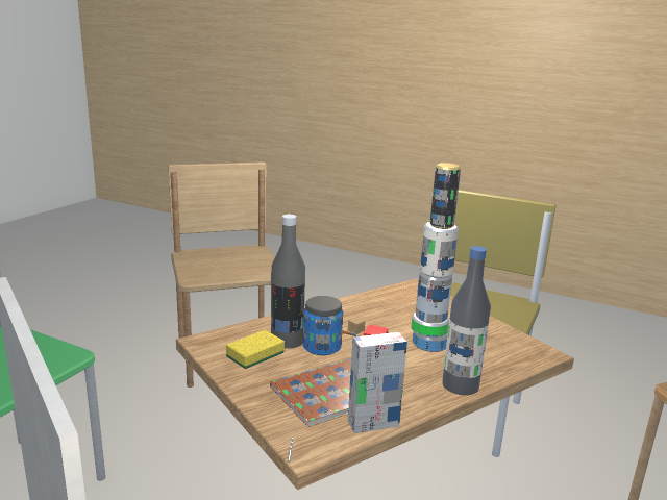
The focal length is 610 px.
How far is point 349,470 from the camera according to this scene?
6.830 ft

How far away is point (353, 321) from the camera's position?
144.9cm

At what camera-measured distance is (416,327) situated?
4.527 ft

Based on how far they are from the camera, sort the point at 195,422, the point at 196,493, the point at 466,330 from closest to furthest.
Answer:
the point at 466,330
the point at 196,493
the point at 195,422

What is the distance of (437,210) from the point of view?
4.224 ft

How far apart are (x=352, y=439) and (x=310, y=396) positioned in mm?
136

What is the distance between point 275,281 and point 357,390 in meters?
0.360

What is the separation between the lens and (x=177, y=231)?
2663 millimetres

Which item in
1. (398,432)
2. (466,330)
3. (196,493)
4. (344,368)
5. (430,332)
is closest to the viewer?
(398,432)

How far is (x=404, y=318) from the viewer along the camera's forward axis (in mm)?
1542

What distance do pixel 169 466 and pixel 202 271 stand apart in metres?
0.781

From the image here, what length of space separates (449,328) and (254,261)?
5.020 ft

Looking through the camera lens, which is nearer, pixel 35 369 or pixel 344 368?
pixel 35 369

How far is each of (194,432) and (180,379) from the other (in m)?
0.377

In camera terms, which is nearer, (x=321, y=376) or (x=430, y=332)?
(x=321, y=376)

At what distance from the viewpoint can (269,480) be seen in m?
2.018

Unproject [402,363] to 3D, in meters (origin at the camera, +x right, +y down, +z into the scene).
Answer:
(0.122, 0.199, 1.069)

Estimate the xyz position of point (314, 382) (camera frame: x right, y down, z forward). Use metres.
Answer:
(-0.039, 0.267, 1.220)

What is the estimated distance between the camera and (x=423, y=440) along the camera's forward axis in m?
2.253

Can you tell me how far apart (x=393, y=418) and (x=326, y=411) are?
12.4 centimetres

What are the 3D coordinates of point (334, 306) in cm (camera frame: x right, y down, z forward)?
(0.1, 12.4, 132.8)

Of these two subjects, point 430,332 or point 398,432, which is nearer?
point 398,432

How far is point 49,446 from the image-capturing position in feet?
2.688
